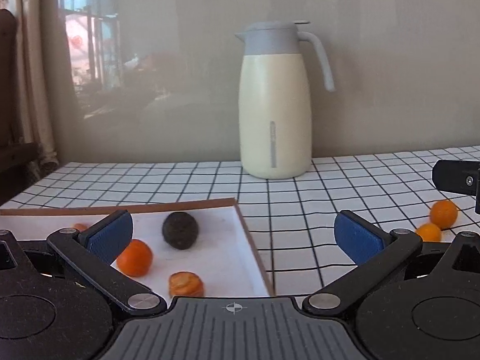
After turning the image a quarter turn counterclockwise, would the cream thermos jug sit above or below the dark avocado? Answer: Above
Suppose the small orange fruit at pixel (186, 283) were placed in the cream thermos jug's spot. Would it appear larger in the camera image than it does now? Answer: No
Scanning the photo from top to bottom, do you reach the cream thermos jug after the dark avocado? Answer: No
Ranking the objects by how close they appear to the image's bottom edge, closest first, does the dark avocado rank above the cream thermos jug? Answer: Yes
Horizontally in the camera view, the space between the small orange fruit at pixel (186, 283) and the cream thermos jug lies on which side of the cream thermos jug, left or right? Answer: Left
